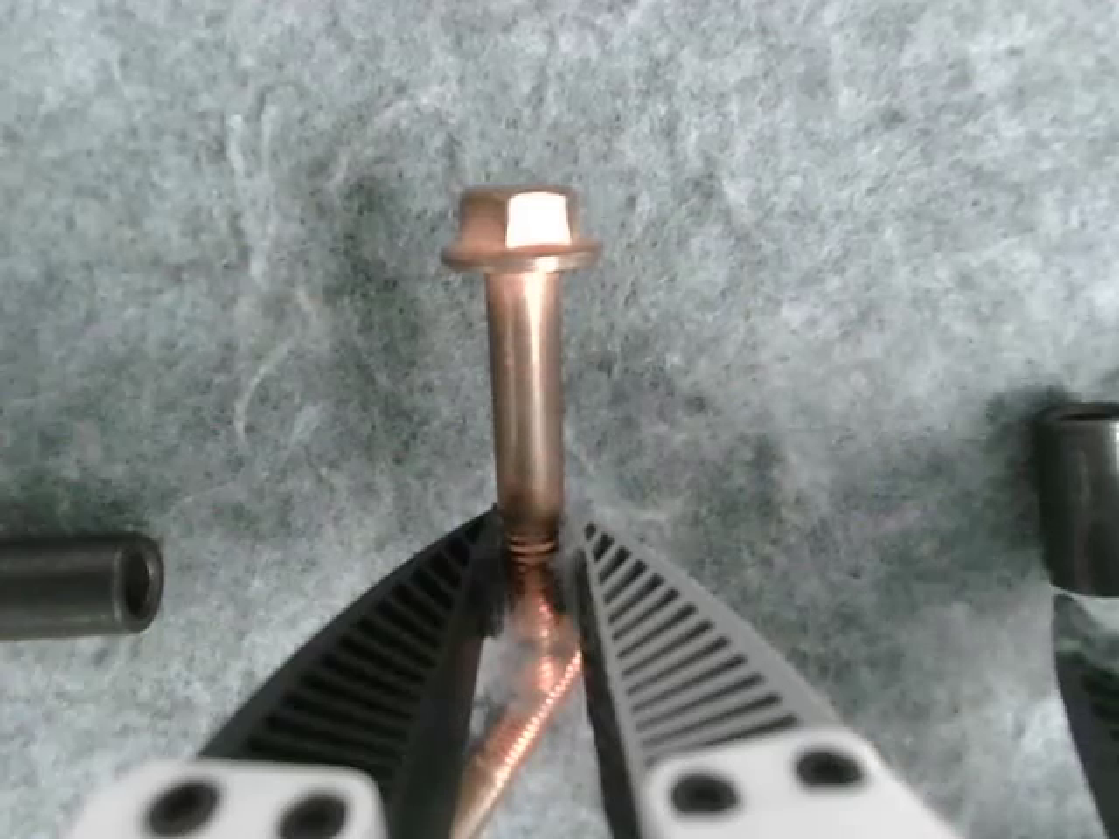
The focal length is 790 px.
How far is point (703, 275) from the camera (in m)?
0.146
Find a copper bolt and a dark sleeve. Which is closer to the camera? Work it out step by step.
Copper bolt: pixel (527, 374), depth ≈ 10.4 cm
Dark sleeve: pixel (79, 582), depth ≈ 13.3 cm
Comparison: 10.4 < 13.3
Answer: copper bolt
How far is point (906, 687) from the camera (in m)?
0.157
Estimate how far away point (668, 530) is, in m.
0.151
